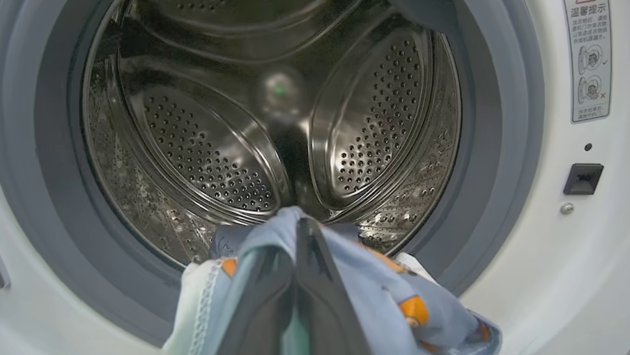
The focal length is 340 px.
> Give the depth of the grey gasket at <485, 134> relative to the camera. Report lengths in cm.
Looks like 21 cm.
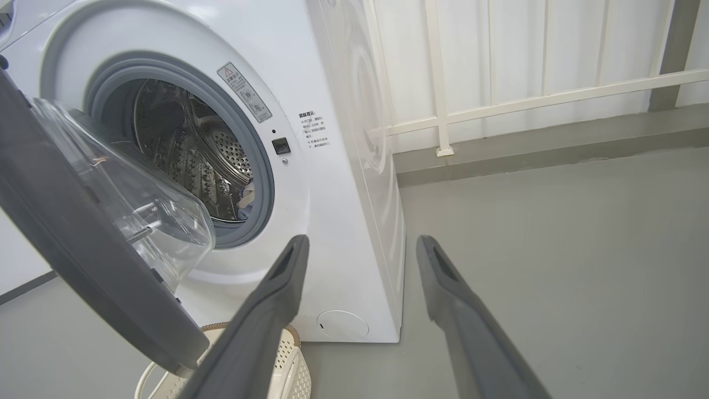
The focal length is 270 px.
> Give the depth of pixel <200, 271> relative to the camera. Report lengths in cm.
Looks like 54 cm.
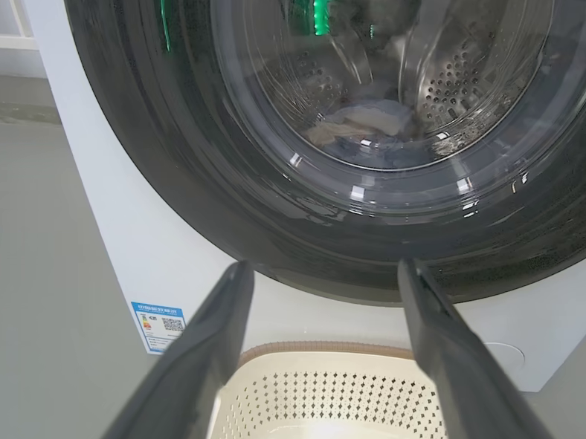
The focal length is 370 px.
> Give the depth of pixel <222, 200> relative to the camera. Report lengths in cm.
Looks like 33 cm.
